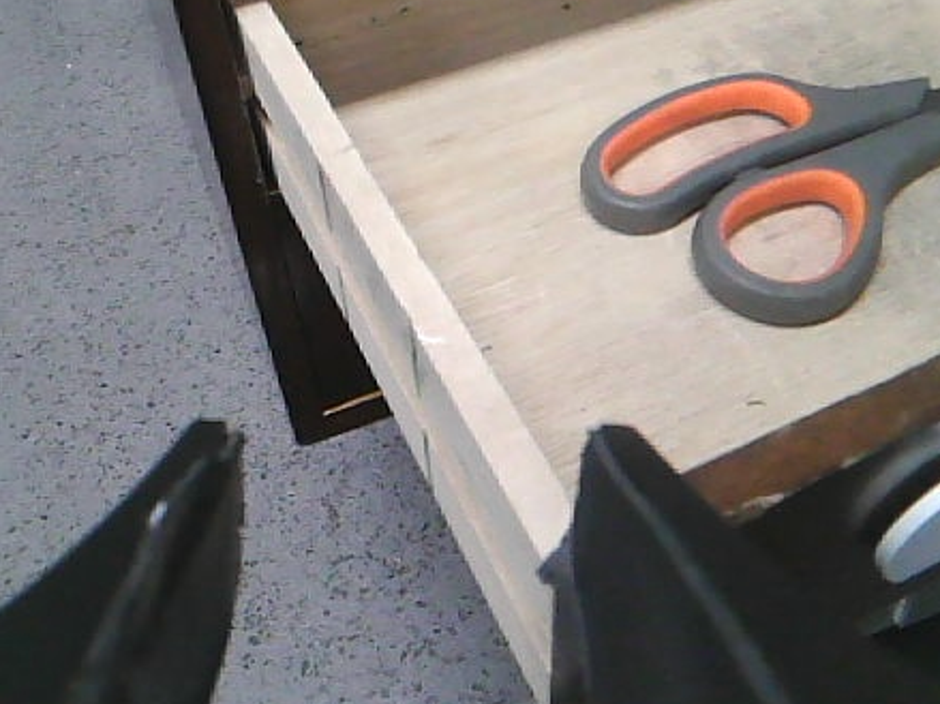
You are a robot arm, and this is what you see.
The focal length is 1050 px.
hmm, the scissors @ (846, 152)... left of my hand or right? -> right
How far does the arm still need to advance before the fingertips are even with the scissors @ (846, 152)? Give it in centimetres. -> 16.8
